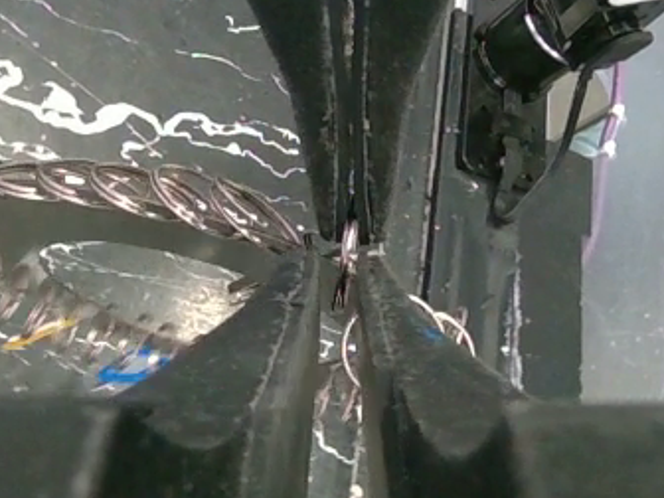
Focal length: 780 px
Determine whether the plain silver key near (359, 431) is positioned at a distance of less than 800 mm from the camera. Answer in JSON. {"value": null}
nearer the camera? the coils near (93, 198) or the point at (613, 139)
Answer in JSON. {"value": "coils near (93, 198)"}
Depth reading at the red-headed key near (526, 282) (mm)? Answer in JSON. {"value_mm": null}
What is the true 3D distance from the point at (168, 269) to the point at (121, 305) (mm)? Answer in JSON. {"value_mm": 31}
